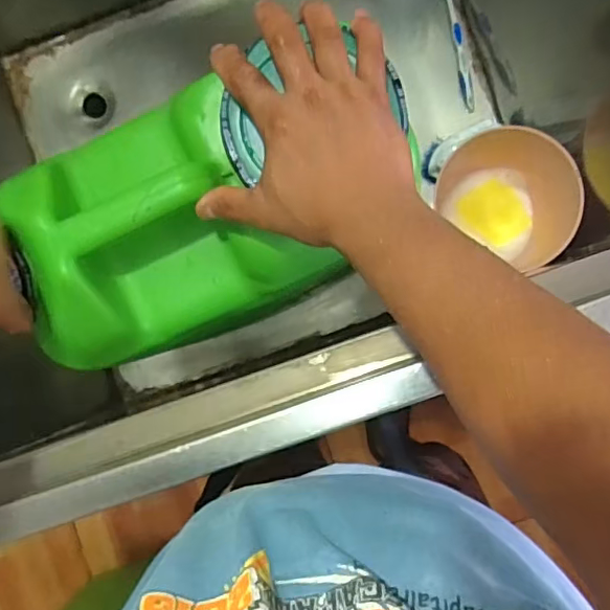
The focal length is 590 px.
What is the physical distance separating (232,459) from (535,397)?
8.76 inches

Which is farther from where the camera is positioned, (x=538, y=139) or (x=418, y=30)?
(x=418, y=30)

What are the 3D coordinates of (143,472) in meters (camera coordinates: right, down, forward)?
(-0.110, 0.114, 0.397)

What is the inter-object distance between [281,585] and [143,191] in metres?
0.257

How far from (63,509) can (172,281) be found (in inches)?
7.05

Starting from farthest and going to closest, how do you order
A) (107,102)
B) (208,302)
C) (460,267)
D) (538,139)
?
1. (107,102)
2. (538,139)
3. (208,302)
4. (460,267)

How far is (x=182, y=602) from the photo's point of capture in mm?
263

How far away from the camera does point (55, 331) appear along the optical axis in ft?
1.395

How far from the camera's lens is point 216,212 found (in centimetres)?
39.3

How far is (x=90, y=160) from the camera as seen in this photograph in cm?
46.1

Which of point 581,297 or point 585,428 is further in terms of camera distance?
point 581,297

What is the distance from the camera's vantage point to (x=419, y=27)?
80.7cm

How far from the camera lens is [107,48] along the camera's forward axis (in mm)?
845

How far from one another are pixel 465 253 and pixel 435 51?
0.590 metres

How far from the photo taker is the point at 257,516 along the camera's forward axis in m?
0.319

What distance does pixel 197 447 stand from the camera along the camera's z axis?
0.398 meters

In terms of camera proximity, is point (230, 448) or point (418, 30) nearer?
point (230, 448)

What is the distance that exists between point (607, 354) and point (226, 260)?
0.288 metres

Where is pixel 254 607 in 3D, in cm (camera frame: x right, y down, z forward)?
(-2.1, 12.9, 24.4)

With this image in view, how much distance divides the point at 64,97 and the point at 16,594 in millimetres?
1115

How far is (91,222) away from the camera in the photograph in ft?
1.282

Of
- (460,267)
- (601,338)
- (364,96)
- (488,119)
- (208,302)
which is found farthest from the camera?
(488,119)

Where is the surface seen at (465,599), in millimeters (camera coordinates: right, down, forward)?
(78, 143, 274)
